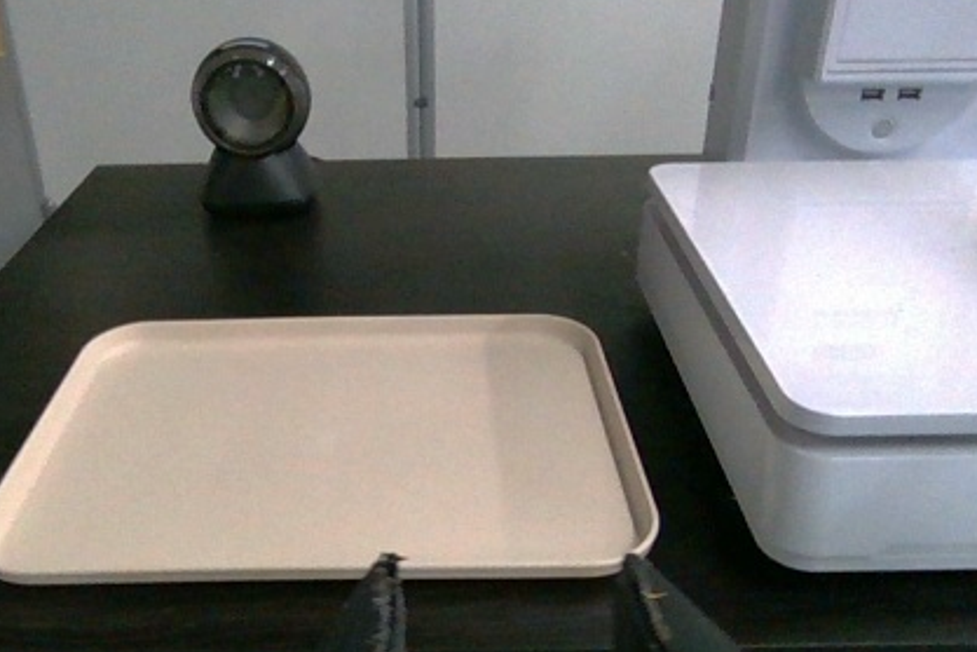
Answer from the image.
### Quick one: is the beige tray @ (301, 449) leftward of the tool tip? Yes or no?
yes

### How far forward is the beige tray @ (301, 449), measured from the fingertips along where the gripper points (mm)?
318

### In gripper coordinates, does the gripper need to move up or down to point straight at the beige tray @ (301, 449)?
down

